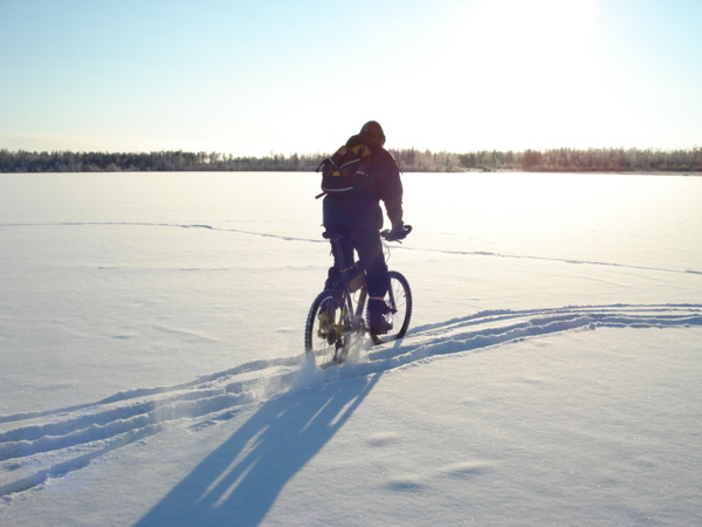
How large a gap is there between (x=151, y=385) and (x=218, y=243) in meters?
6.76

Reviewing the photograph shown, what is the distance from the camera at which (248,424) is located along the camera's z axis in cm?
288

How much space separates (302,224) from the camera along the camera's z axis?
1344 cm

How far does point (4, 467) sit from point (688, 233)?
1340 cm

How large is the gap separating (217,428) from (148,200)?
17834mm

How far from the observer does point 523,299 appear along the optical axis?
5773 millimetres

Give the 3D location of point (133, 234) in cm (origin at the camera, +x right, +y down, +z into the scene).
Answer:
(-436, -58, 1074)

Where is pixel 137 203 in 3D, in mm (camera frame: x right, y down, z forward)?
(-7242, -2044, 18156)

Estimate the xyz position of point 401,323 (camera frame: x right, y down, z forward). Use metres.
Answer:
(0.43, 0.51, 4.54)

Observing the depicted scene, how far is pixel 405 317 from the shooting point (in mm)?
4473

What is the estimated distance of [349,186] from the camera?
3617 millimetres

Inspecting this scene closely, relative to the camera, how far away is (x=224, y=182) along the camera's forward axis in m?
32.8

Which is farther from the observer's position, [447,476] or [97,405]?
[97,405]

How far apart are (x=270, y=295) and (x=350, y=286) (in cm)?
229

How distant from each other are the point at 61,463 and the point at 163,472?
49 centimetres

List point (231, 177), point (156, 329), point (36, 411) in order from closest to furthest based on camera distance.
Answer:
point (36, 411), point (156, 329), point (231, 177)

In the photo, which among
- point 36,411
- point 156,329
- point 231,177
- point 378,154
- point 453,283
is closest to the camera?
point 36,411

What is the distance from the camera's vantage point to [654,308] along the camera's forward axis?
17.9 ft

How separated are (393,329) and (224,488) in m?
2.44

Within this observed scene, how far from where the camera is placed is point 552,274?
7293mm

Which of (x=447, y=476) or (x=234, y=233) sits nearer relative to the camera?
(x=447, y=476)

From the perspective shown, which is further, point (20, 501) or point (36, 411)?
point (36, 411)

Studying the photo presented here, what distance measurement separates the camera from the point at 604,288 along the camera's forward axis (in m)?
6.39
